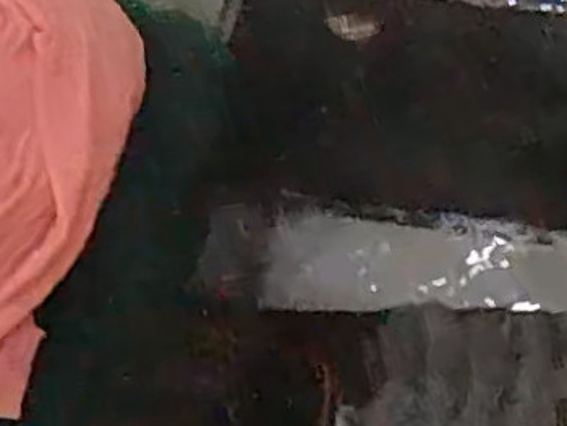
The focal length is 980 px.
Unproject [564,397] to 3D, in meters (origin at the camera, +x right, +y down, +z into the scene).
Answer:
(0.117, 0.076, 0.413)

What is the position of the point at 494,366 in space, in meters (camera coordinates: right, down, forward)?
(0.092, 0.066, 0.429)

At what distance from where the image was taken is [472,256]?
21.27 inches

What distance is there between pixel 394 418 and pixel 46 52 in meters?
0.239

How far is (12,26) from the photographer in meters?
0.272

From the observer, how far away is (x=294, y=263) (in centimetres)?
54.3

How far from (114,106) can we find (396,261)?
288 mm

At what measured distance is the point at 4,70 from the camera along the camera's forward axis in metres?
0.269

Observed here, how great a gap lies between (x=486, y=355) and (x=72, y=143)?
0.230m

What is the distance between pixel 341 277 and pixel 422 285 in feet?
0.146

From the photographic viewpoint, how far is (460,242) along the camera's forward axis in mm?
544

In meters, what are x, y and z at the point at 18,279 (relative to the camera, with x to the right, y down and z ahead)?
(-0.069, 0.017, 0.263)

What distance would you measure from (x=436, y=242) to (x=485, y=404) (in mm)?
137

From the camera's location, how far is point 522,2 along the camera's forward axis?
0.407 meters

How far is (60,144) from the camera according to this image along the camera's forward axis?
274mm

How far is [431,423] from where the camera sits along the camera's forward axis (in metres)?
0.428

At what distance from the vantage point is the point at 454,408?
1.406 feet

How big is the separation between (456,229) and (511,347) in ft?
0.413
